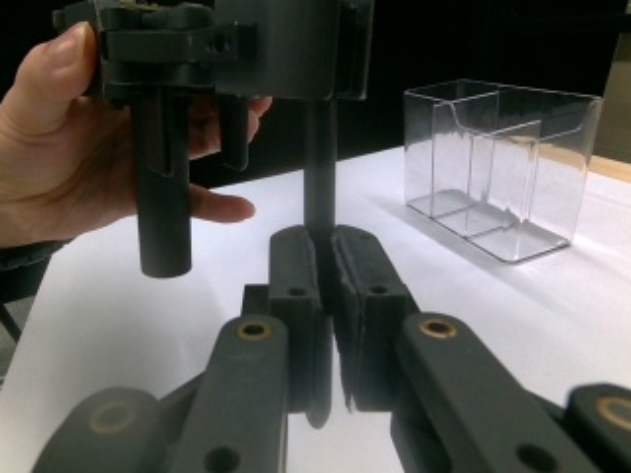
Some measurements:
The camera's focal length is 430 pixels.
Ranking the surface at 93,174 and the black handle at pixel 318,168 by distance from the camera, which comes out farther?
The farther one is the surface at 93,174.

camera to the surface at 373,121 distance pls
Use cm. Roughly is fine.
Around 104 cm.

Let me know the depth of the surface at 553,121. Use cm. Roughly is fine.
Maybe 27 cm.

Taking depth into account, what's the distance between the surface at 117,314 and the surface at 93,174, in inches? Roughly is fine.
roughly 5 in

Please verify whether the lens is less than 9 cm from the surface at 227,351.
yes

